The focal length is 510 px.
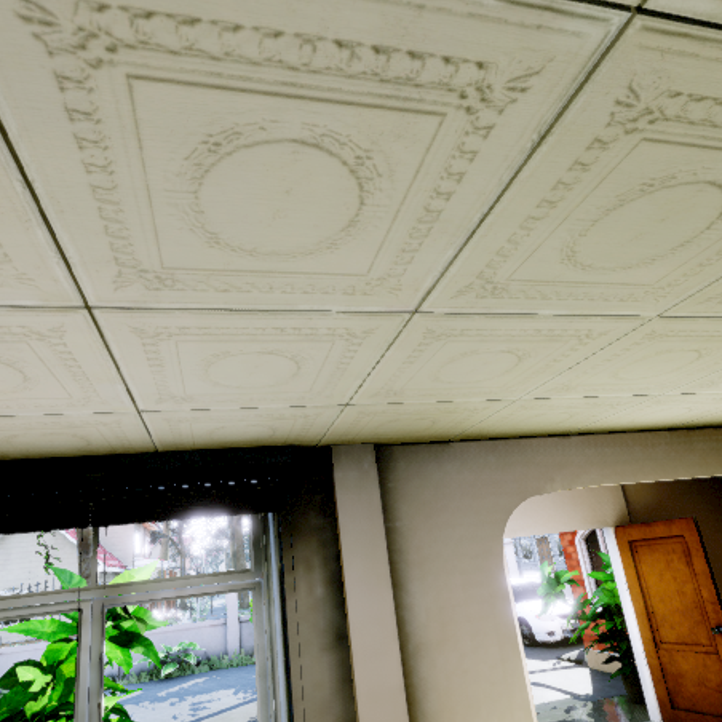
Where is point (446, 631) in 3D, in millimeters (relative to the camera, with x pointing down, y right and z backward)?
(1765, 550, -3193)

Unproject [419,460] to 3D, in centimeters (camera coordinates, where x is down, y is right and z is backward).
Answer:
(73, 41, -361)

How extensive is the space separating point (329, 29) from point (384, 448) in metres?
2.99

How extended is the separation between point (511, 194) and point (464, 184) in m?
0.13

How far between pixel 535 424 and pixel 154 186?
121 inches

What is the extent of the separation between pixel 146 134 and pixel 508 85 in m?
0.66

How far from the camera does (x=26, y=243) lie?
1.18 metres

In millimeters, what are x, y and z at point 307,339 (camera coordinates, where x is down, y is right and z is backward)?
(-69, -195, -1836)

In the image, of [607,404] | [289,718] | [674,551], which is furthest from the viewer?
[674,551]

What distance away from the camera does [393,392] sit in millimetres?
2516

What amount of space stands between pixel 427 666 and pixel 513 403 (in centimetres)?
174

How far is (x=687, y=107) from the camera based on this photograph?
1.06 metres

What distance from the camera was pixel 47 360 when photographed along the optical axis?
68.4 inches

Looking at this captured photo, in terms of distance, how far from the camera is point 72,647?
11.3 feet

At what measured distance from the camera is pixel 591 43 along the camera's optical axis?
0.91 metres

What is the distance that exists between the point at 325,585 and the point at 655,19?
3063 mm

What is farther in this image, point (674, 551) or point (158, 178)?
point (674, 551)

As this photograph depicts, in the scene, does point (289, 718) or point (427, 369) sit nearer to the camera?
point (427, 369)

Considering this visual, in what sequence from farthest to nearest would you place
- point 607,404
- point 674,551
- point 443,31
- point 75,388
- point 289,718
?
1. point 674,551
2. point 607,404
3. point 289,718
4. point 75,388
5. point 443,31

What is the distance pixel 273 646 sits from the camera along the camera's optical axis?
2888mm

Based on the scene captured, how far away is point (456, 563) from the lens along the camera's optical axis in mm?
3389

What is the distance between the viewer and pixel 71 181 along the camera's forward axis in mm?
1028

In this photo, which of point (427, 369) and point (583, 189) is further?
point (427, 369)
